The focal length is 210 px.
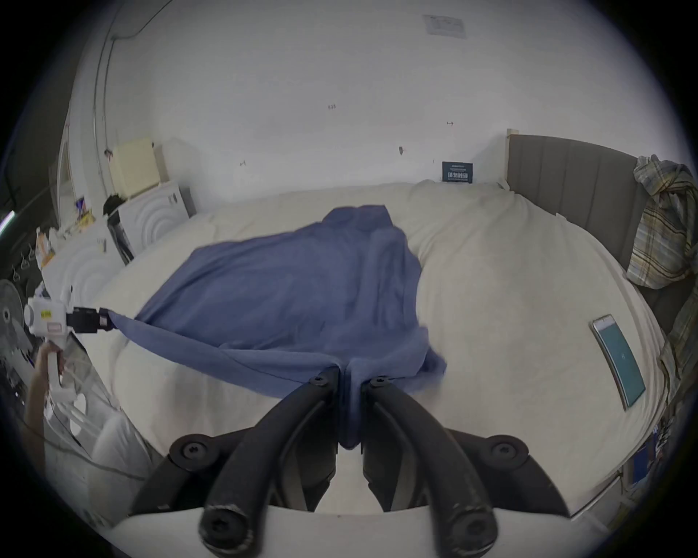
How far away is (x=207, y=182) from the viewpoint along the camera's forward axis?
3.996ft

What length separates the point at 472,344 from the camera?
208mm

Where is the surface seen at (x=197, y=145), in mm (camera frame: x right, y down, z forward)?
(-1112, -989, 1040)

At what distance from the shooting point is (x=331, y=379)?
92mm

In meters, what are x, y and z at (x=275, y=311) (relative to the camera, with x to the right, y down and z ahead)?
(-0.110, 0.049, 0.295)

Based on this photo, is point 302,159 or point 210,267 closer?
point 210,267

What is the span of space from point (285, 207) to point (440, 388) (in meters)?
0.823

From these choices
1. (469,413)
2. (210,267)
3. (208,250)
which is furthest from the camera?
(208,250)

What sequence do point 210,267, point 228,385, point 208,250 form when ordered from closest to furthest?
point 228,385 → point 210,267 → point 208,250

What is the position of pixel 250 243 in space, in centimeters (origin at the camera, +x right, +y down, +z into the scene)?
(-24.9, -8.9, 48.2)

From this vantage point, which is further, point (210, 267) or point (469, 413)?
point (210, 267)

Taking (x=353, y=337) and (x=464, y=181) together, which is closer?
(x=353, y=337)

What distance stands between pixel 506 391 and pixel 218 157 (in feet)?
5.660

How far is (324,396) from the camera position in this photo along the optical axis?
3.03 inches

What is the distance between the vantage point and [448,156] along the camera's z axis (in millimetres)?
891

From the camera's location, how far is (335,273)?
0.339m

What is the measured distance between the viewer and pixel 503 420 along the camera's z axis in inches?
5.14

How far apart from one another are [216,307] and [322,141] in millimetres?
1048

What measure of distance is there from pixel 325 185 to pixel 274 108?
58.8 cm

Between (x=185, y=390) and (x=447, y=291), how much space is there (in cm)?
40.3

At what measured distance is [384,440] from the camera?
0.060 m

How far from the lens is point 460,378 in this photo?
0.179m

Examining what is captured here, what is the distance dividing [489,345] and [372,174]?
3.492 feet
